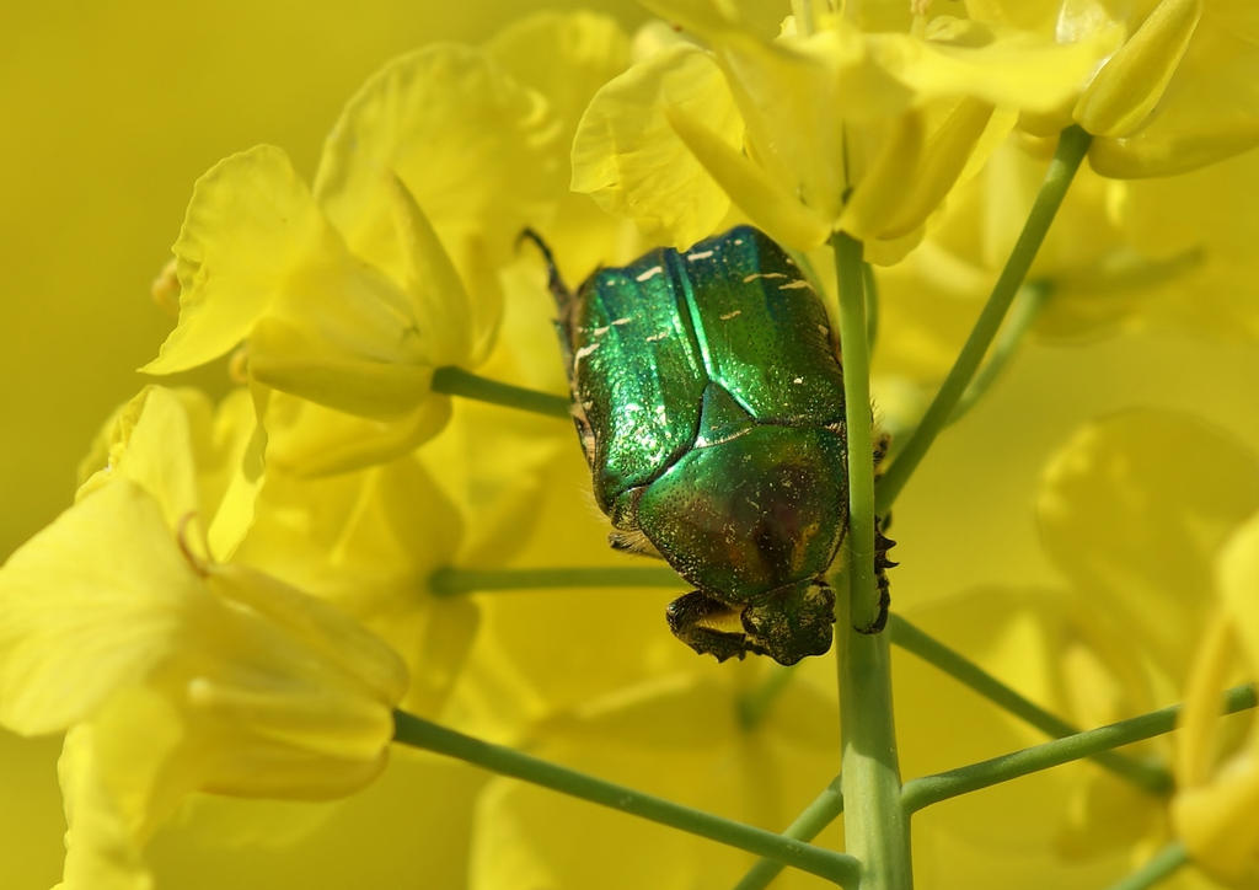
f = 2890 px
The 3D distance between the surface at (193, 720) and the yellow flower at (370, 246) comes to 3 cm.
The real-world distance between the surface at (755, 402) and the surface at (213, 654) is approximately 2 cm.
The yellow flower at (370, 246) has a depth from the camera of 12 cm.
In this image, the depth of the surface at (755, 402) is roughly 11 cm.
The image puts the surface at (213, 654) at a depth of 10 cm.
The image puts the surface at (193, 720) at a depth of 10 cm.
